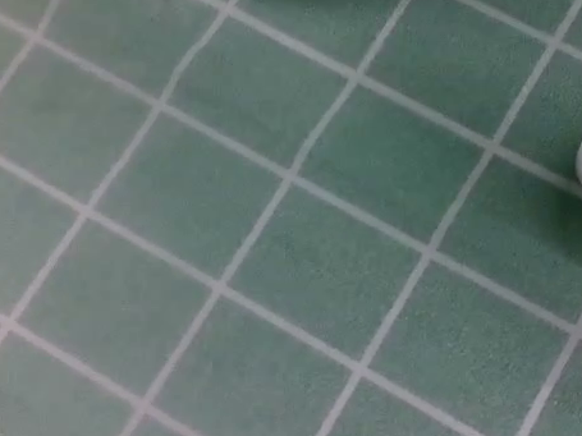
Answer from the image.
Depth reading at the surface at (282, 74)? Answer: around 36.3 cm
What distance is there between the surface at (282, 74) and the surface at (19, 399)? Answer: around 12.3 cm
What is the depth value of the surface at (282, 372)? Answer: around 33.4 cm
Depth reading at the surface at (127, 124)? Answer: around 36.5 cm
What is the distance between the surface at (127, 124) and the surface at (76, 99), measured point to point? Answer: around 1.9 cm
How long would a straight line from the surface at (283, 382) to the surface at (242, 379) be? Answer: around 1.2 cm
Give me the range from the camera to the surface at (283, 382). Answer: around 33.3 cm
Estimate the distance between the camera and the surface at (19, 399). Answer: around 34.1 cm
